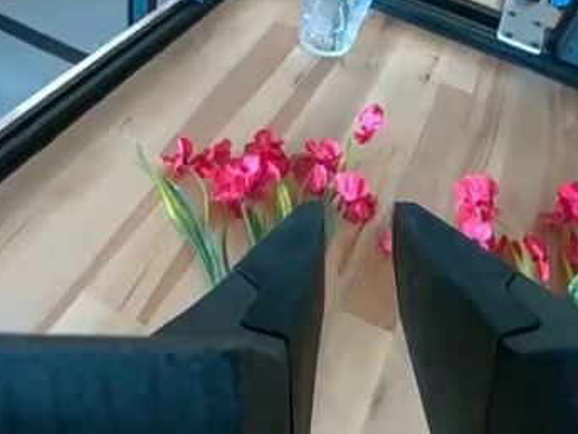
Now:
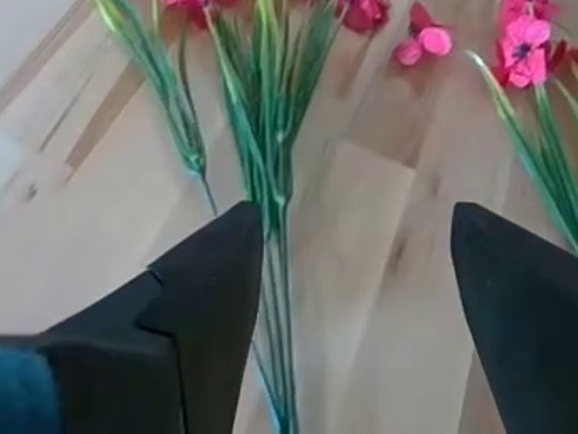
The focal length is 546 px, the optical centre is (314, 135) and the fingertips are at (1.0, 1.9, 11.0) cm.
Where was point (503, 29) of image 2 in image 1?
[460, 225]
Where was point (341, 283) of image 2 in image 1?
[335, 423]
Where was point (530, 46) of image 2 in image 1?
[478, 240]
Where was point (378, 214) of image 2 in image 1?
[364, 369]
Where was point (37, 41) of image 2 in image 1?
[120, 224]
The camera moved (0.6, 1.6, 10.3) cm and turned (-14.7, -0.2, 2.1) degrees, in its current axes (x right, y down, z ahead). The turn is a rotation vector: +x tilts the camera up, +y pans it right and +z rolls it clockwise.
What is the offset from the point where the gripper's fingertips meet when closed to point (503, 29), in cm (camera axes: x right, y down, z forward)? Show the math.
Same point in image 1: (460, 225)
Lens distortion: small
Corrected for the turn = (460, 225) rotated by (14.7, 0.2, -2.1) degrees = (462, 79)
Parallax in y = 79 - 29 = 50 px
Pixels from centre = 79 - 135 = -56 px
Depth = (focal length * move down - pixels from centre * move ahead) / parallax = (546 * 1.6 - (-56) * 10.3) / 50 = (873.6 - (-576.8)) / 50 = 1450.4 / 50 = 29.0 cm
Right of the camera = (x - centre x) * depth / focal length = (503 - 314) * 29.0 / 546 = 10.0 cm
Down from the camera = (y - centre y) * depth / focal length = (29 - 135) * 29.0 / 546 = -5.6 cm
From the fingertips = (right, down, depth) - fingertips = (10.0, -5.6, 29.0) - (1.0, 1.9, 11.0) = (9.0, -7.5, 18.0) cm
Is that point where the fingertips would close? no
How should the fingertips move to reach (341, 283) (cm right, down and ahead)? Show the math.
Same point in image 1: (335, 423)
Lens distortion: small, but the shift is too small to rely on once the turn is undone
Depth by eye ~ 22.1 cm
Right of the camera = (x - centre x) * depth / focal length = (341 - 314) * 22.1 / 546 = 1.1 cm
Down from the camera = (y - centre y) * depth / focal length = (283 - 135) * 22.1 / 546 = 6.0 cm
From the fingertips = (right, down, depth) - fingertips = (1.1, 6.0, 22.1) - (1.0, 1.9, 11.0) = (0.1, 4.1, 11.1) cm
Is that point where the fingertips would close? no
